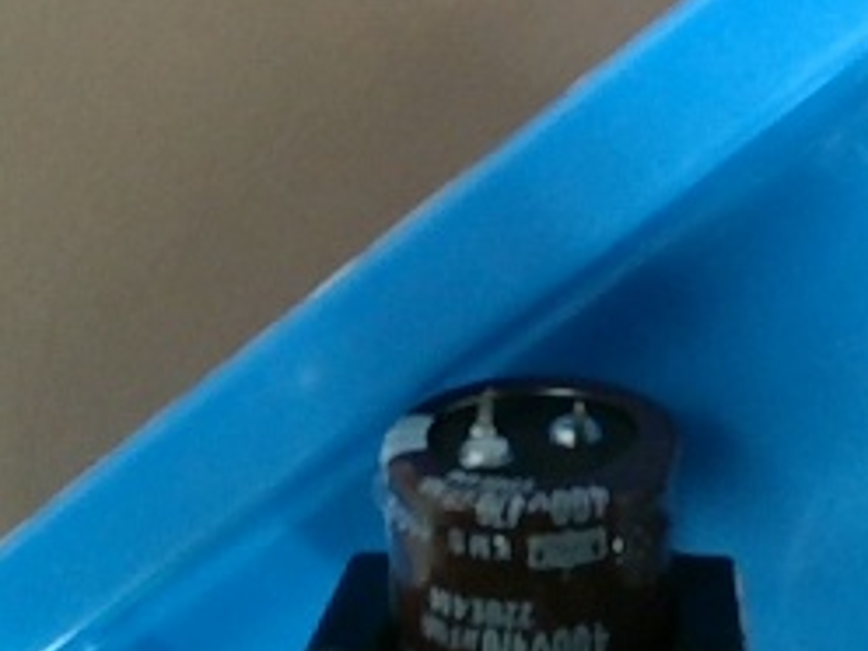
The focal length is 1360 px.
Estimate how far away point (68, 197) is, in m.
0.17
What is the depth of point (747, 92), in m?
0.12
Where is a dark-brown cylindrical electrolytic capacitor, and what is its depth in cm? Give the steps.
Pixel: (526, 628)
Edges: (400, 638), (670, 638)
Size in the image = 670 - 400 = 270 px
Physical size: about 2.7 cm
Depth = focal length * physical size / size in the image = 1360 * 2.7 / 270 = 13.6 cm
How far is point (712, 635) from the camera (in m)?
0.14
